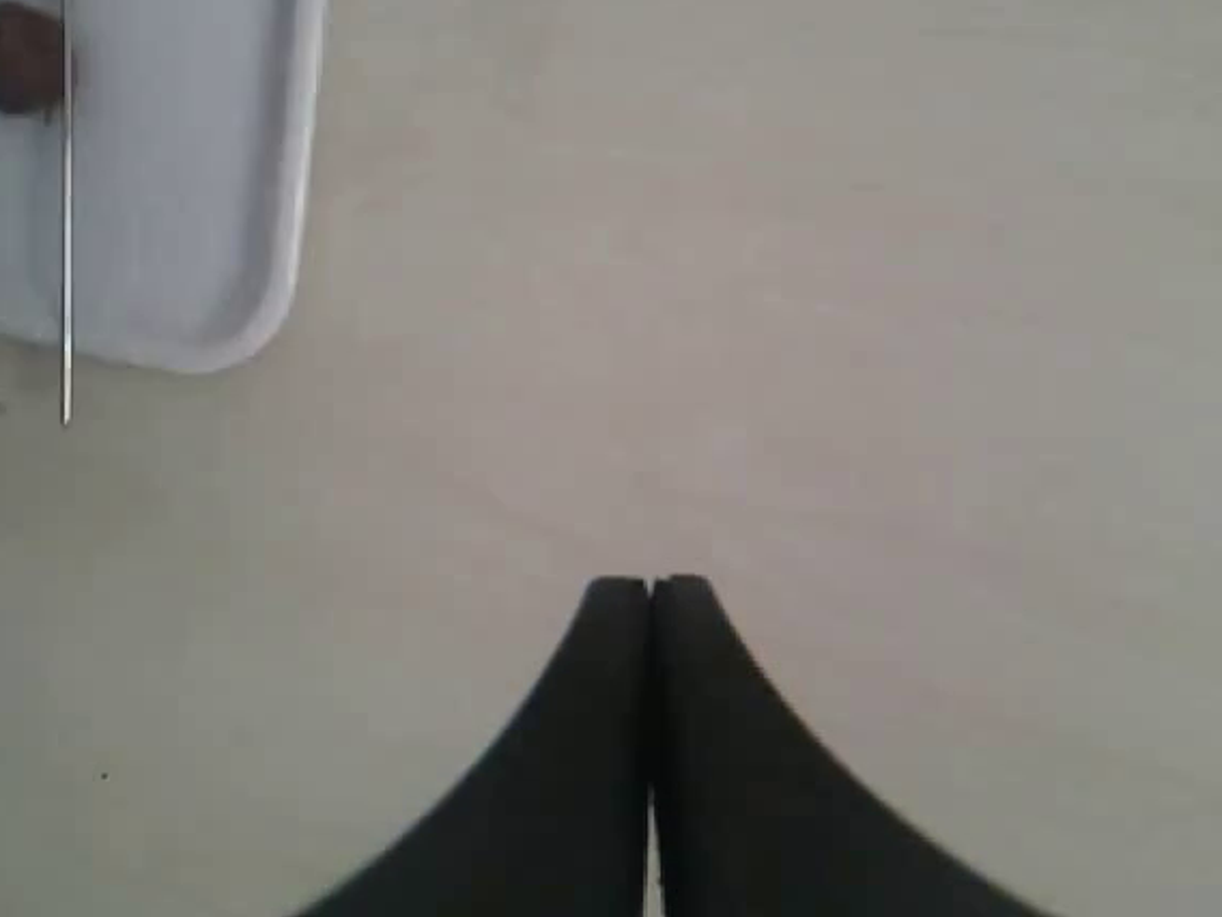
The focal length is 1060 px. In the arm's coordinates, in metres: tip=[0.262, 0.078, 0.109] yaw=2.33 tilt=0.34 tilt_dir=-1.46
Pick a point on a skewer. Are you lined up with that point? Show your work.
Skewer: at (67, 209)
Where the gripper would land: (788, 427)
Error right in the picture ≈ -0.195 m
Error up in the picture ≈ 0.044 m
Picture right, in the arm's axes = (cos(yaw), sin(yaw)) = (cos(2.33), sin(2.33)) = (-0.688, 0.725)
Picture up, in the arm's axes = (-sin(yaw), cos(yaw)) = (-0.725, -0.688)
Move = error right * picture right + error up * picture up = -0.195 * (-0.688, 0.725) + 0.044 * (-0.725, -0.688) = (0.102, -0.172) m
Target = tip + move = (0.262, 0.078) + (0.102, -0.172) = (0.364, -0.094) m
Distance to move = sqrt(0.102^2 + (-0.172)^2) = 0.200 m
Lined up (within 0.02 m)? 0.200 >= 0.02, so no
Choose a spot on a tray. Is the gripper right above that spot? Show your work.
Tray: at (259, 298)
Where the gripper would land: (788, 427)
Error right in the picture ≈ -0.136 m
Error up in the picture ≈ 0.023 m
Picture right, in the arm's axes = (cos(yaw), sin(yaw)) = (cos(2.33), sin(2.33)) = (-0.688, 0.725)
Picture up, in the arm's axes = (-sin(yaw), cos(yaw)) = (-0.725, -0.688)
Move = error right * picture right + error up * picture up = -0.136 * (-0.688, 0.725) + 0.023 * (-0.725, -0.688) = (0.077, -0.114) m
Target = tip + move = (0.262, 0.078) + (0.077, -0.114) = (0.339, -0.036) m
Distance to move = sqrt(0.077^2 + (-0.114)^2) = 0.138 m
Lined up (within 0.02 m)? 0.138 >= 0.02, so no
